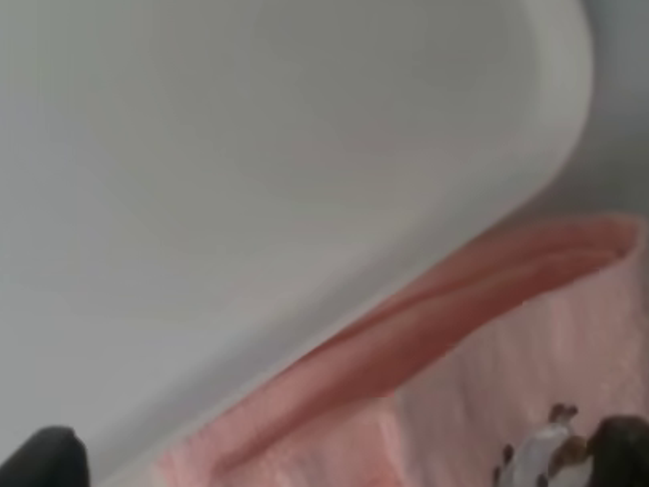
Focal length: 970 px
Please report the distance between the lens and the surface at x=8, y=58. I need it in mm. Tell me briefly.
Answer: Looking through the camera, the surface at x=8, y=58 is about 201mm away.
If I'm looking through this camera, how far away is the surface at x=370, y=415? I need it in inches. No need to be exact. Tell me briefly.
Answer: From the viewpoint of this photo, the surface at x=370, y=415 is 9in away.
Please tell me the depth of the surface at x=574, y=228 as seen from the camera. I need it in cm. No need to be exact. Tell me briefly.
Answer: The distance from the camera to the surface at x=574, y=228 is 26cm.
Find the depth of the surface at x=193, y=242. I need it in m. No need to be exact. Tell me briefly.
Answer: The depth of the surface at x=193, y=242 is 0.22m.
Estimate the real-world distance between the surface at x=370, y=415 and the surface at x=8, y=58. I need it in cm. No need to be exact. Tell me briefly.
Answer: The surface at x=370, y=415 and the surface at x=8, y=58 sit about 12cm from each other.
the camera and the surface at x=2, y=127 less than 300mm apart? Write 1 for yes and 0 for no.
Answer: 1
